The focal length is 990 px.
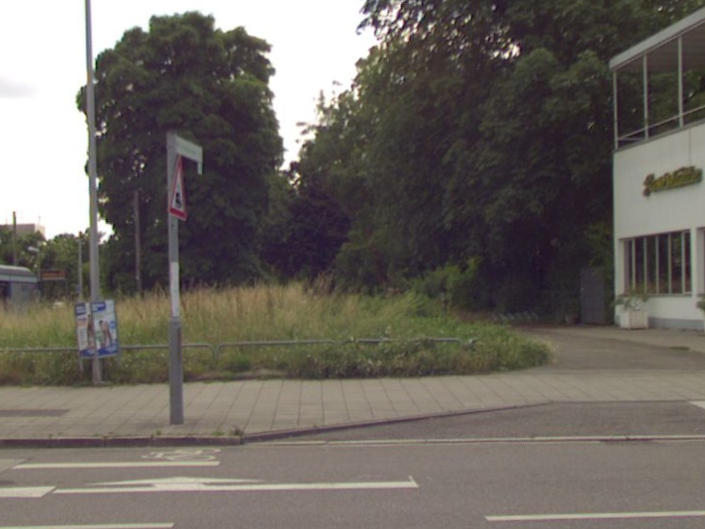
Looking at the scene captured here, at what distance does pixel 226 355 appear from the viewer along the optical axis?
1688 cm

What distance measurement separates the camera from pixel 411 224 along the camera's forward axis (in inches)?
1432

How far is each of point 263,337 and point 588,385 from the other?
554 centimetres

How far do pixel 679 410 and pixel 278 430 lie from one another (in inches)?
191

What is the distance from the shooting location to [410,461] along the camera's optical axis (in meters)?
9.51

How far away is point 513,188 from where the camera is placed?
30.9 m

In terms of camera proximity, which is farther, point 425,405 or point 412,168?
point 412,168

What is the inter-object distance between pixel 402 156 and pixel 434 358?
64.2 ft

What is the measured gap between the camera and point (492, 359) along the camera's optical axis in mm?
16048

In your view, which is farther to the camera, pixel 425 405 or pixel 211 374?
pixel 211 374

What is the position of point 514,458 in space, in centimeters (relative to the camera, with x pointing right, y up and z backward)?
(151, -179, -955)

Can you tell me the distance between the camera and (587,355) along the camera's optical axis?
64.1 ft

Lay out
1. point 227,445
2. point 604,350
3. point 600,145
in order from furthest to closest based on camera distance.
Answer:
1. point 600,145
2. point 604,350
3. point 227,445

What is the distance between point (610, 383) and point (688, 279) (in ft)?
36.5

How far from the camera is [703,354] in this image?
1935 cm

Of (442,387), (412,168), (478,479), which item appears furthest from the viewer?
(412,168)

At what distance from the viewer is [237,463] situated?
9377 millimetres

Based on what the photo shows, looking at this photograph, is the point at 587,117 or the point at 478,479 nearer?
the point at 478,479

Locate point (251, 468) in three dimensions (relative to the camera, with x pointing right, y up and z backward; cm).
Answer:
(-95, -184, -908)

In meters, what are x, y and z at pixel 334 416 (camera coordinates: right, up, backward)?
(-0.24, -1.84, -12.31)

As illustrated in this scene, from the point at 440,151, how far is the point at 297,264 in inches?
1725

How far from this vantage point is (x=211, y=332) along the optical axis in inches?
707

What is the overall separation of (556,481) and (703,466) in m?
1.57
